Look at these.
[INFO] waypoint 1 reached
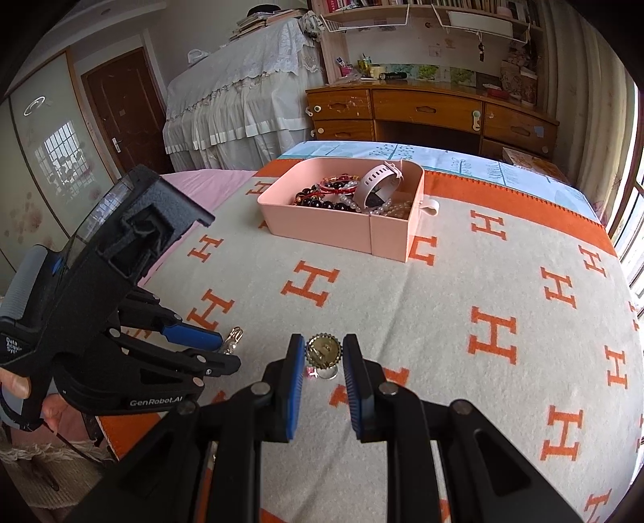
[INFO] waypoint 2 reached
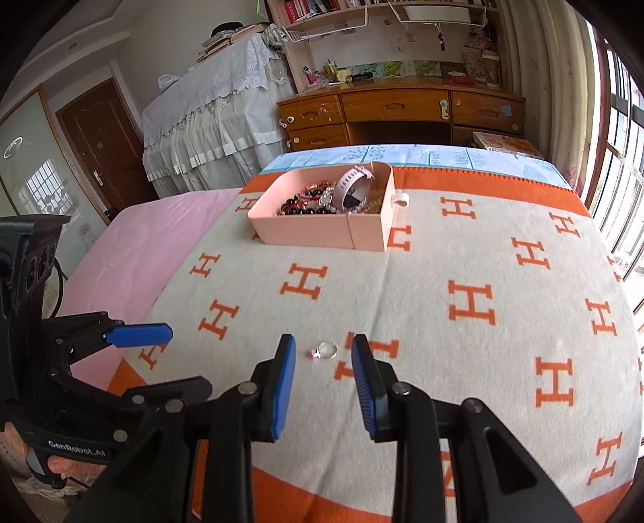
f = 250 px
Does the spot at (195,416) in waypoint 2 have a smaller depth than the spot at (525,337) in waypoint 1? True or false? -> True.
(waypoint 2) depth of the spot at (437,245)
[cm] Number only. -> 24.7
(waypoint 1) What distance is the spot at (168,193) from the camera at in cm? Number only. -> 7.0
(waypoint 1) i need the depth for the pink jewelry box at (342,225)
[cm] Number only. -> 22.9
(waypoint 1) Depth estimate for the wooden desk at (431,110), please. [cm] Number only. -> 77.2
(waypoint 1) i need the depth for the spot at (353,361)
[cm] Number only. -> 9.2
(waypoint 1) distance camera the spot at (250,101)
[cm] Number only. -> 105.0
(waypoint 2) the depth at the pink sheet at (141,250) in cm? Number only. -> 75.7
